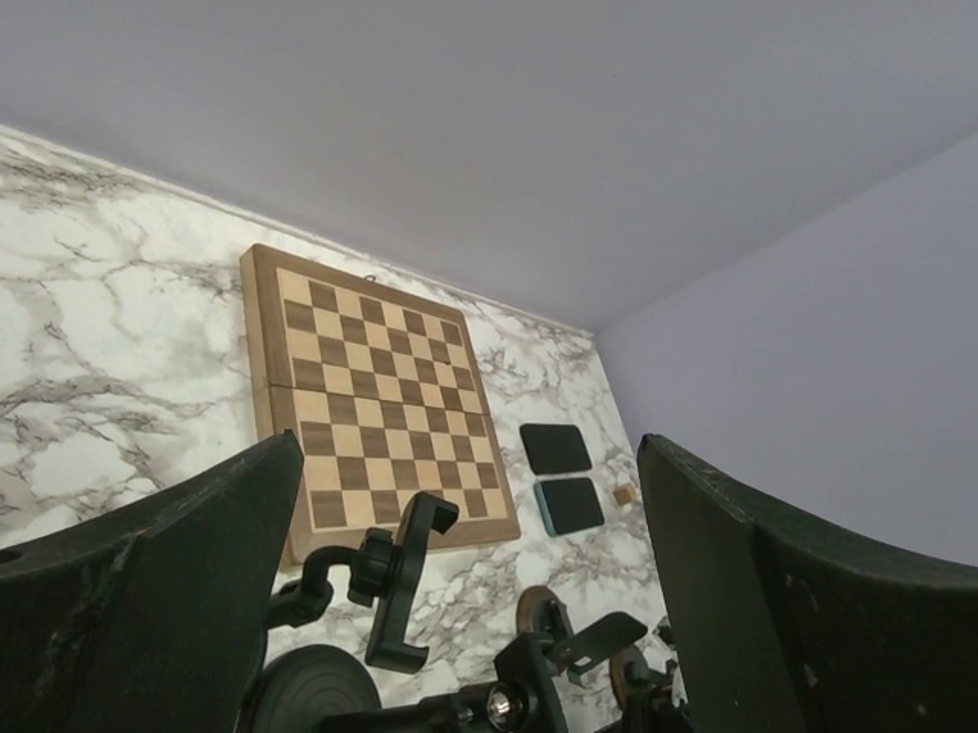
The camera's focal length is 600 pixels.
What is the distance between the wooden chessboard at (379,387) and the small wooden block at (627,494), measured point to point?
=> 48.9 cm
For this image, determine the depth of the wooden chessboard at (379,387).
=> 58.3 cm
